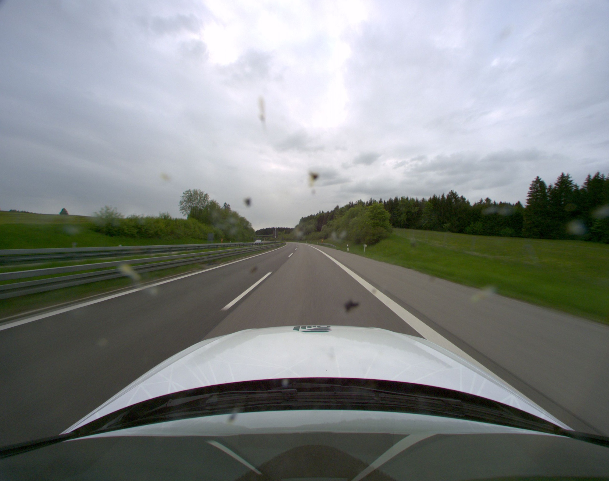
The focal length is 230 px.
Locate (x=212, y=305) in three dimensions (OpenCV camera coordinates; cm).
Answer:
(-236, 159, 556)

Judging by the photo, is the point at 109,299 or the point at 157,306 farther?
the point at 109,299

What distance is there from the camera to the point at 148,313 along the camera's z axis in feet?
16.5

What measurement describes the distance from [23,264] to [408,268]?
1486 cm

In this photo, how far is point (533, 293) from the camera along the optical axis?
547cm

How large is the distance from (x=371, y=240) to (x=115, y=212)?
42713mm

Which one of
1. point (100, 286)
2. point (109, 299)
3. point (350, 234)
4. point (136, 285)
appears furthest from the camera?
point (350, 234)

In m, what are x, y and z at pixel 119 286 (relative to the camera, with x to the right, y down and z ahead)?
(-6.36, 1.56, 7.65)

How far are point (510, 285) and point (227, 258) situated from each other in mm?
17161

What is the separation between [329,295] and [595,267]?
26.6m

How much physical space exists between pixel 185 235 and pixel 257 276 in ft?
204

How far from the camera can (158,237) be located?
49.5m

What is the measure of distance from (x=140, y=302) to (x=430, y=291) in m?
7.95

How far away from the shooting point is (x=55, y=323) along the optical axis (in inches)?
177

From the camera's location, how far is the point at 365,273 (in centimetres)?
1029

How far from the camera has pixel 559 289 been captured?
5279 millimetres

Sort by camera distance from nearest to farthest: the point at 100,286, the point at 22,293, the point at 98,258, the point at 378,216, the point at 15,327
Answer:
1. the point at 15,327
2. the point at 22,293
3. the point at 100,286
4. the point at 98,258
5. the point at 378,216

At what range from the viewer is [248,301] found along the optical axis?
5.74 meters

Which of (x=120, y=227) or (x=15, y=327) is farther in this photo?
(x=120, y=227)

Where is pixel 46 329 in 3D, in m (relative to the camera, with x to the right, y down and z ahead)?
(-4.78, 1.63, 4.16)

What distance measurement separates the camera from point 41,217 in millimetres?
61860

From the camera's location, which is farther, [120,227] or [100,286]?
[120,227]

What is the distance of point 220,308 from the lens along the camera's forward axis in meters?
5.18
